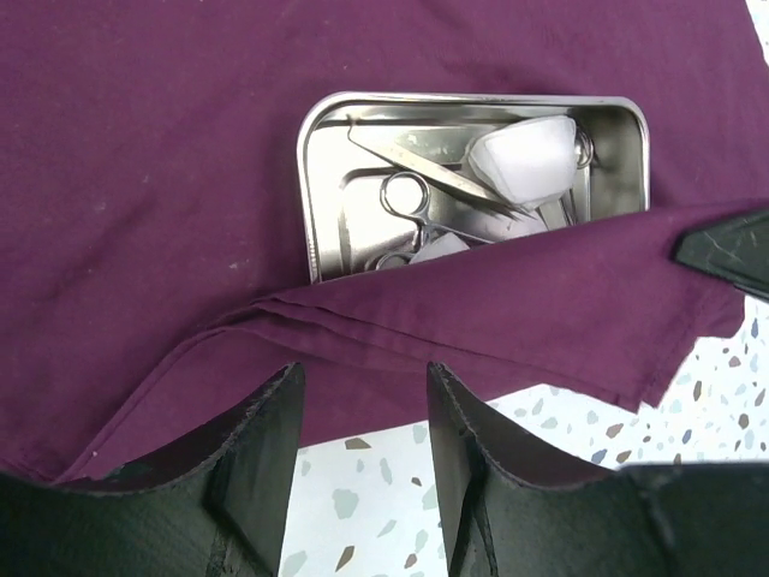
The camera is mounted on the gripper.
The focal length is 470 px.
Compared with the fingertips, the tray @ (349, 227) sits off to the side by 1.6 cm left.
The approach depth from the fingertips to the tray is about 12.6 cm.
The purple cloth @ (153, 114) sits 16.7 cm from the gripper's fingertips.
